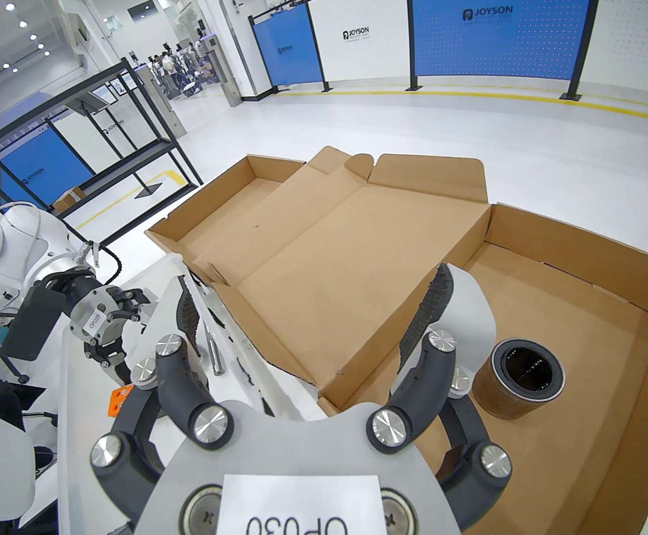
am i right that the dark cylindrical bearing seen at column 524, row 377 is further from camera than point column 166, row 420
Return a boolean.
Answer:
False
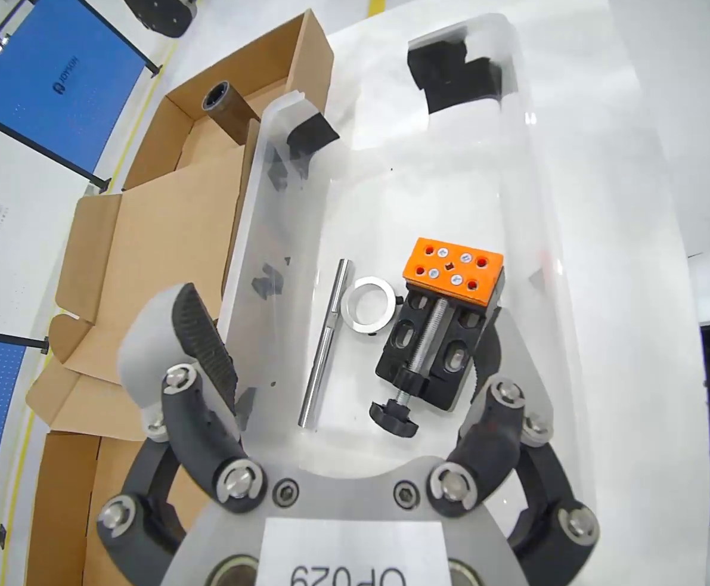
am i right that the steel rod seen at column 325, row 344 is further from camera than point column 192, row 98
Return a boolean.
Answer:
False
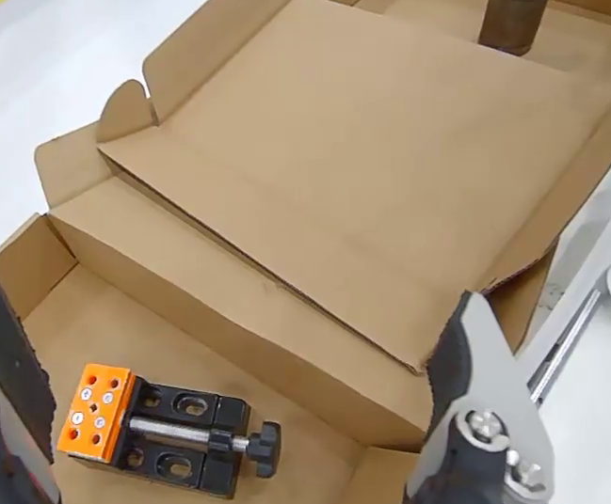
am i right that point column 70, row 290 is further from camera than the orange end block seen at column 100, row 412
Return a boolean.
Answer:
True
